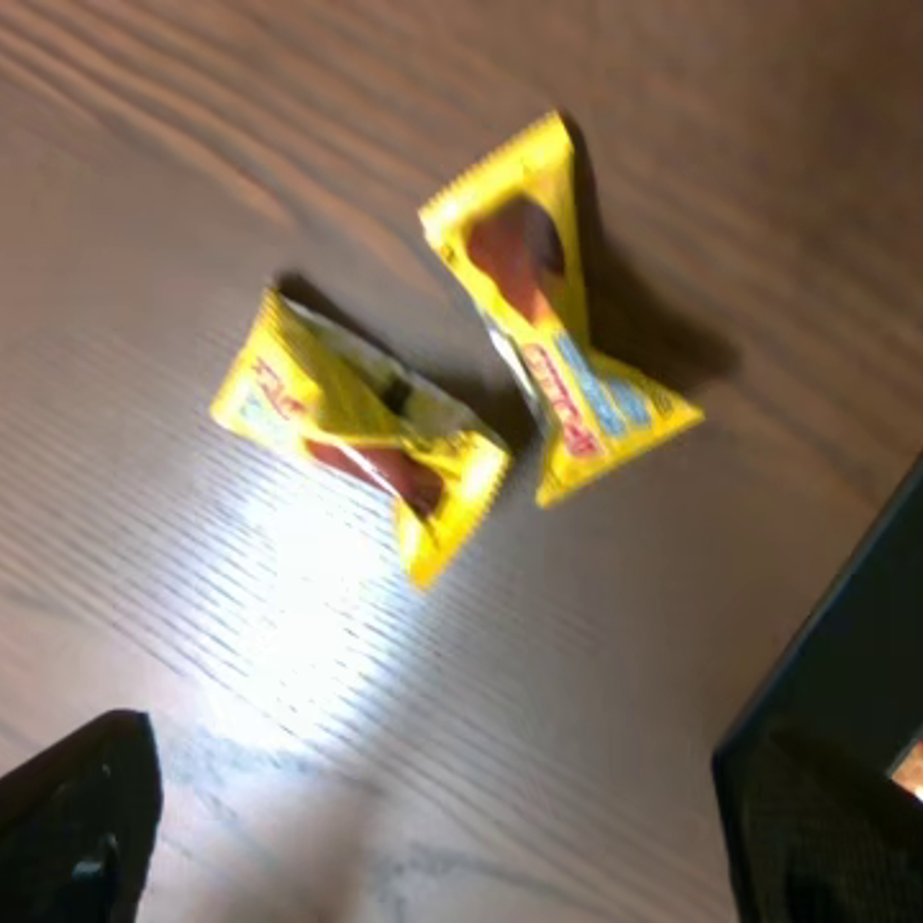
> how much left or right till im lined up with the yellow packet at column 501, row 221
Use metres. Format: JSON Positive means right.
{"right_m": 0.017}
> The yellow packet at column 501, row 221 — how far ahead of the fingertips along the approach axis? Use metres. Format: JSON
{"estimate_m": 0.196}
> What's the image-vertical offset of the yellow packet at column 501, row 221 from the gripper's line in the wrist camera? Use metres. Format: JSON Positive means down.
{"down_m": -0.025}
